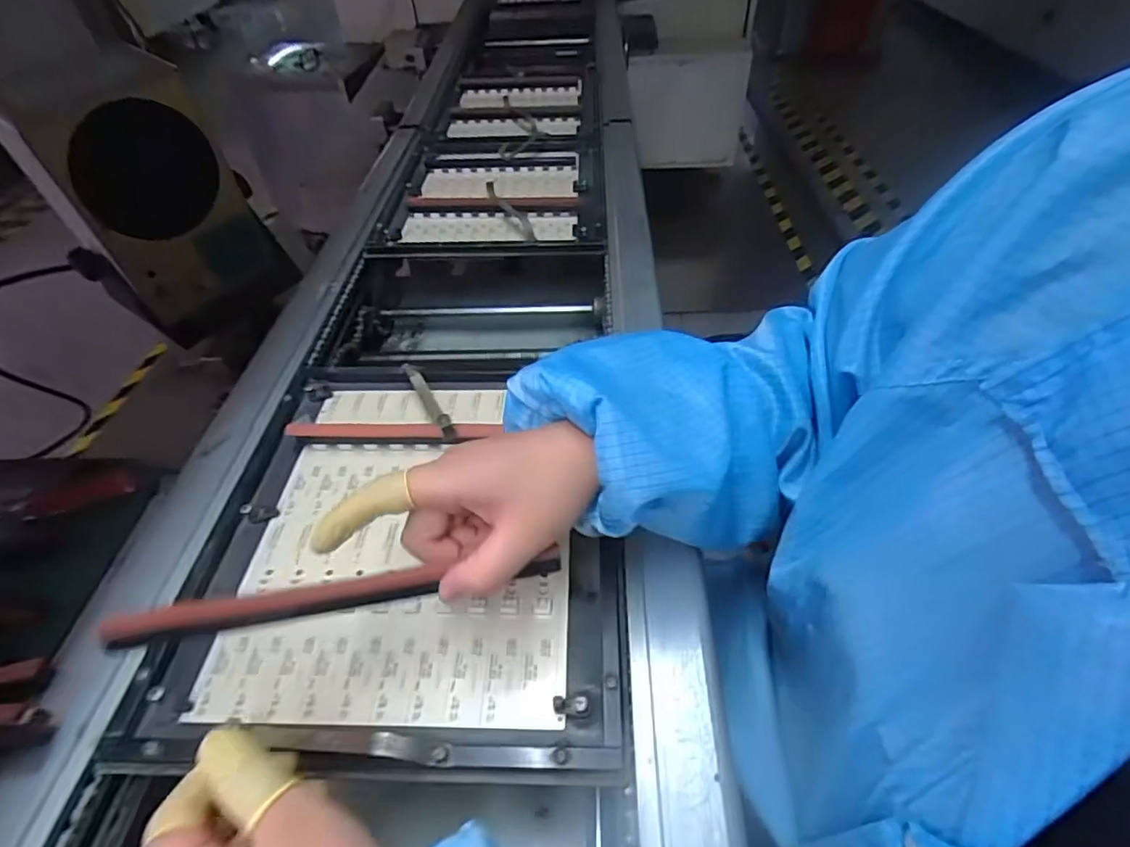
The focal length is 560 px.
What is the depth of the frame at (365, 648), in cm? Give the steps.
Endpoints: (102, 625), (618, 625)
True size ≈ 35.6 cm
Apparent size = 618 - 102 = 516 px
Distance = focal length × true size / apparent size = 560 × 35.6 / 516 = 38.6 cm
